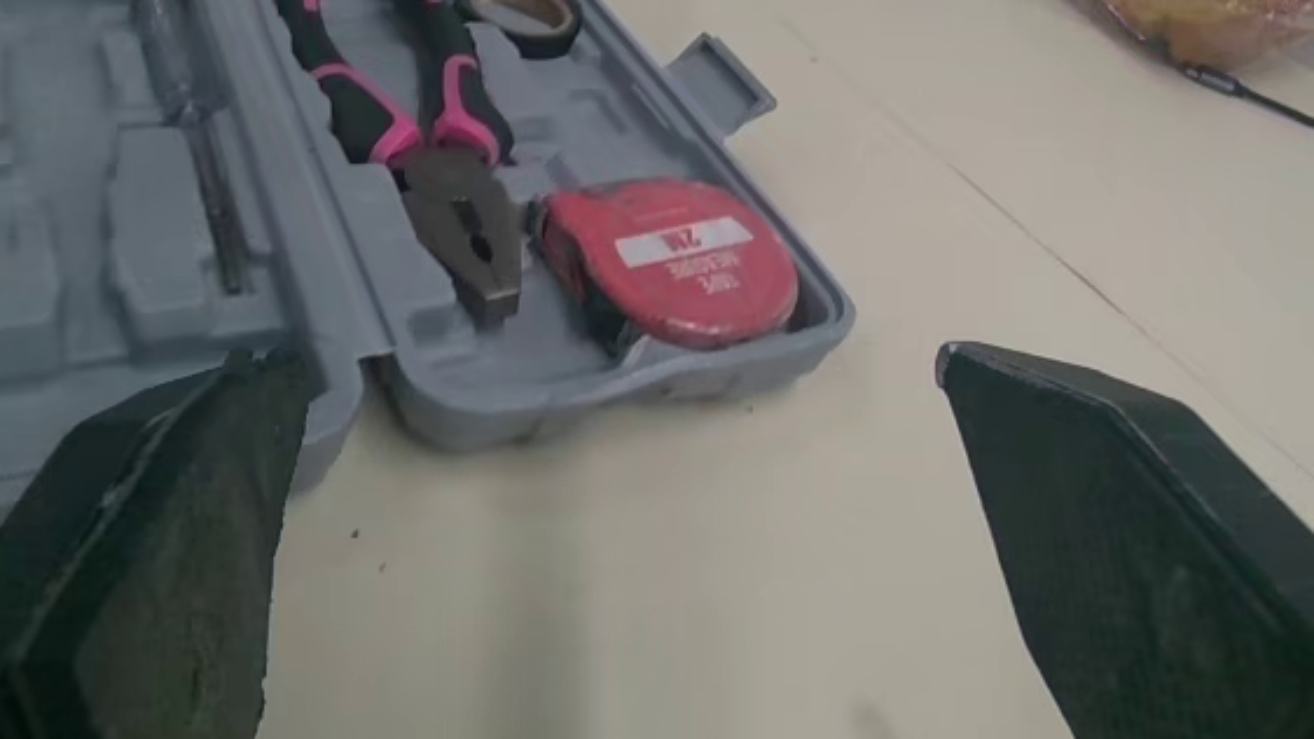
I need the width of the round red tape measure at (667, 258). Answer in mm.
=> 62 mm
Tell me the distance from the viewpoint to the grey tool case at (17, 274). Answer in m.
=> 0.18 m
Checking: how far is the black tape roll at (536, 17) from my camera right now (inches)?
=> 13 in
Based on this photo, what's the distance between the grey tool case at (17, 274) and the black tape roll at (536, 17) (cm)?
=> 19 cm
